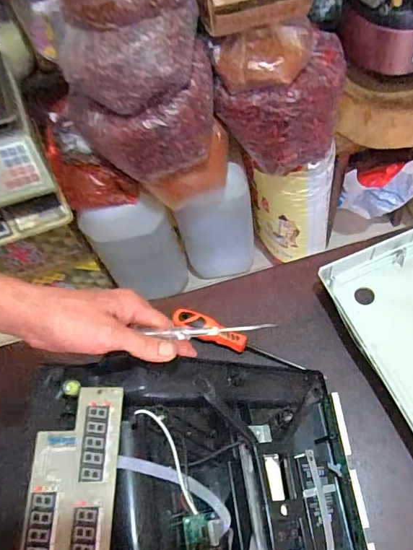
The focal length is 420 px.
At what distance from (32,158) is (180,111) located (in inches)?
12.90

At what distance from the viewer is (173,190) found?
1.132 metres

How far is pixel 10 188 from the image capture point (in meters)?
1.068

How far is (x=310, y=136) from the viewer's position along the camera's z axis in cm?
105.0

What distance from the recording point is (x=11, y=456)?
0.570 metres

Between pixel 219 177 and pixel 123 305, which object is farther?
pixel 219 177

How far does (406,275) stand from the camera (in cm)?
61.7

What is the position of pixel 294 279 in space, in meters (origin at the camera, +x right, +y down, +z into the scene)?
(0.133, 0.012, 0.620)

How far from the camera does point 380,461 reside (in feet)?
1.520

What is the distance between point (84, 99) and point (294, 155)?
0.459m

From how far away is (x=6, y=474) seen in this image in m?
0.556

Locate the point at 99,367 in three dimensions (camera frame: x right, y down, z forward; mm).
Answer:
(-99, 94, 423)

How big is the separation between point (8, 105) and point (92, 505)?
91.5 cm

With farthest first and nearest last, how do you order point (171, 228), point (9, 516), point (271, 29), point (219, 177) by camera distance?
point (171, 228) → point (219, 177) → point (271, 29) → point (9, 516)

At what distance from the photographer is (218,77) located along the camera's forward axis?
1.056 m

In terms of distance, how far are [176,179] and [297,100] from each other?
32.1cm

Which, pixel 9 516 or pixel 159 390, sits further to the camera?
pixel 9 516

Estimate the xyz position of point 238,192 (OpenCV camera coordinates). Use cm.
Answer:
(10.4, -20.6, 125.8)

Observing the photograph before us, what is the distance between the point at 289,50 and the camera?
1.014m

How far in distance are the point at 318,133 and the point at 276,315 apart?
2.006 feet

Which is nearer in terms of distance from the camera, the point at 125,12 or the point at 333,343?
the point at 333,343

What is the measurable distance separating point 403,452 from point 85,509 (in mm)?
377

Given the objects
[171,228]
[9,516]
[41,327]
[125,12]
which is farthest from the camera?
[171,228]
